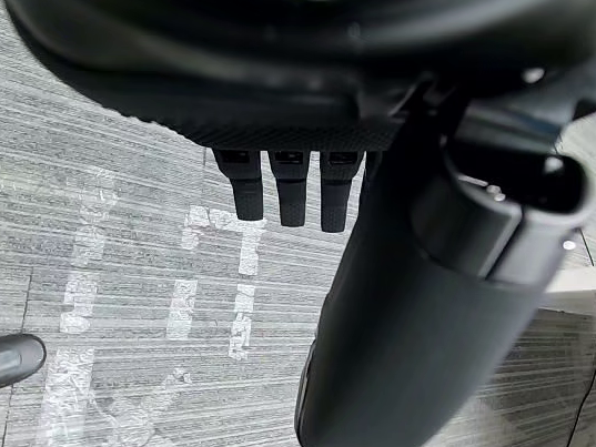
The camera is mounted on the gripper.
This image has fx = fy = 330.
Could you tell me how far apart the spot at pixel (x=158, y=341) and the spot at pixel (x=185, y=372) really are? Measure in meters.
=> 0.076m.
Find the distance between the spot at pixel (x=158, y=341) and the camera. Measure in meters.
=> 0.578m.
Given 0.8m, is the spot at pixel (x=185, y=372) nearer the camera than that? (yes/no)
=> Yes.
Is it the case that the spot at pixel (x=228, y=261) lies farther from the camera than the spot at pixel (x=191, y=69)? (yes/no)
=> Yes.
